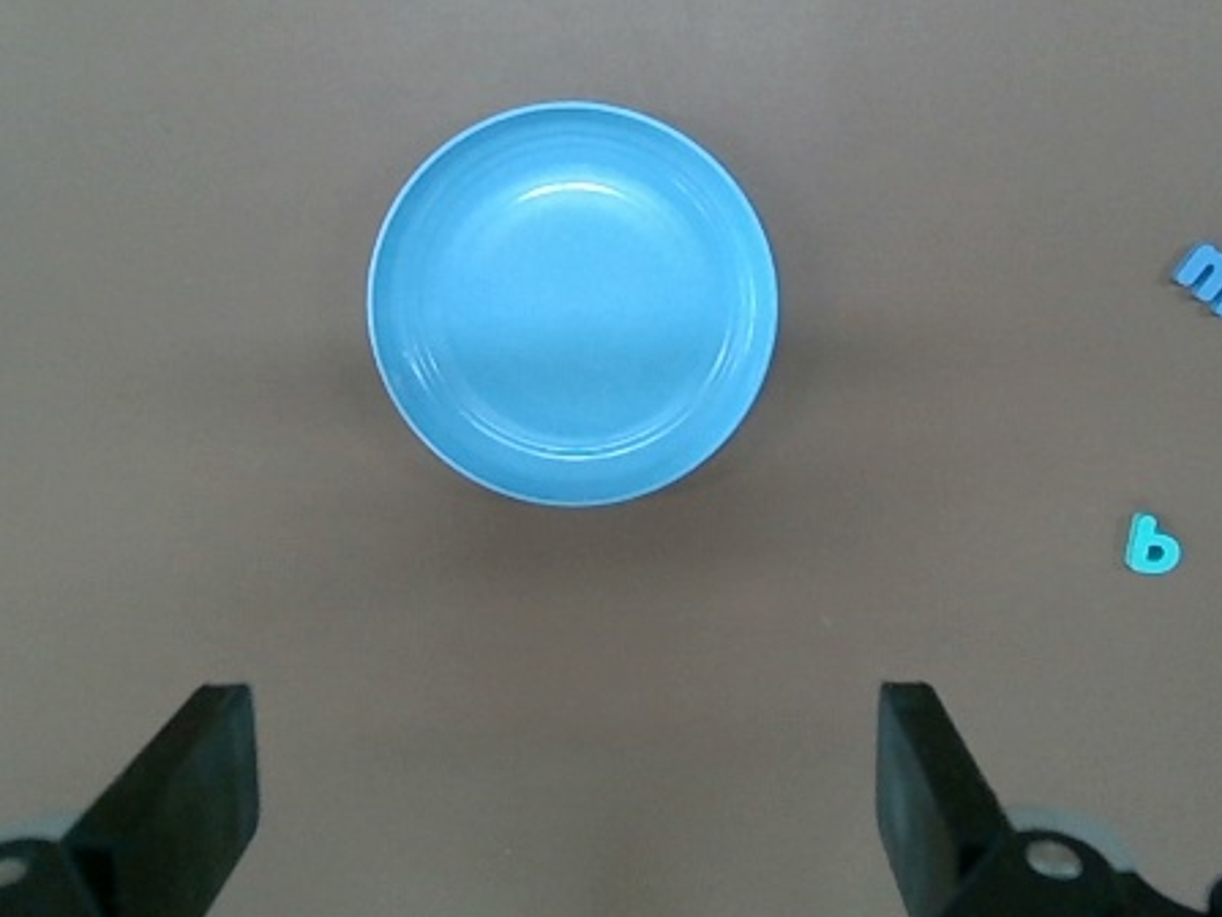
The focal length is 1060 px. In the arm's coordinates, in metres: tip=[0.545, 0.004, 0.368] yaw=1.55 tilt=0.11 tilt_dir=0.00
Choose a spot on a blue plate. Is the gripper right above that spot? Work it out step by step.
Blue plate: pixel (568, 287)
Going straight down, the gripper lands at: (613, 288)
Error right in the picture ≈ -0.022 m
Error up in the picture ≈ 0.001 m
Picture right, in the arm's axes = (cos(yaw), sin(yaw)) = (cos(1.55), sin(1.55)) = (0.021, 1.000)
Picture up, in the arm's axes = (-sin(yaw), cos(yaw)) = (-1.000, 0.021)
Move = error right × picture right + error up × picture up = -0.022 × (0.021, 1.000) + 0.001 × (-1.000, 0.021) = (-0.001, -0.022) m
Goal = tip + move = (0.545, 0.004) + (-0.001, -0.022) = (0.544, -0.018) m
Length of the move = √((-0.001)² + (-0.022)²) = 0.022 m
Lined up (within 0.02 m)? 0.022 ≥ 0.02, so no
